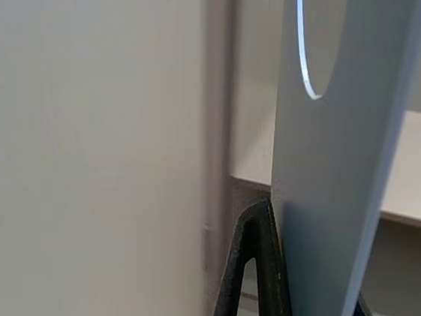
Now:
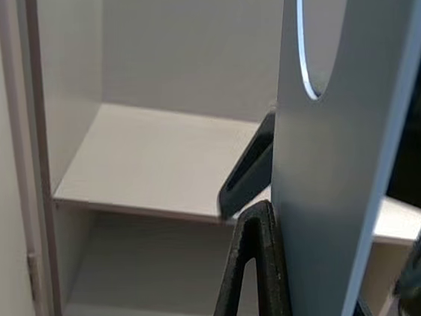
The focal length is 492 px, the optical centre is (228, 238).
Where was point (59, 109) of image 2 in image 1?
[247, 95]
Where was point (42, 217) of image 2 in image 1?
[221, 193]
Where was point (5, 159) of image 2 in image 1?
[196, 140]
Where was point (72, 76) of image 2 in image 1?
[263, 63]
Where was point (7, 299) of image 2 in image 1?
[183, 265]
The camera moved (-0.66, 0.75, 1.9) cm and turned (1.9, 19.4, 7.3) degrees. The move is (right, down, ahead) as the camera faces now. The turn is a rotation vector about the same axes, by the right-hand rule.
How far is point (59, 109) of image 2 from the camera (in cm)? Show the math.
Match in image 1: (247, 95)
Lens distortion: small
Corrected for the turn = (247, 95) rotated by (-1.9, -19.4, -7.3) degrees = (58, 115)
Disparity in y = 115 − 109 = 6 px, too small to triangulate
Depth by eye ≈ 93.2 cm
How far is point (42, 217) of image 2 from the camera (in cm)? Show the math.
Match in image 1: (221, 193)
Lens distortion: small
Corrected for the turn = (221, 193) rotated by (-1.9, -19.4, -7.3) degrees = (42, 220)
Disparity in y = 220 − 217 = 3 px, too small to triangulate
Depth by eye ≈ 95.4 cm
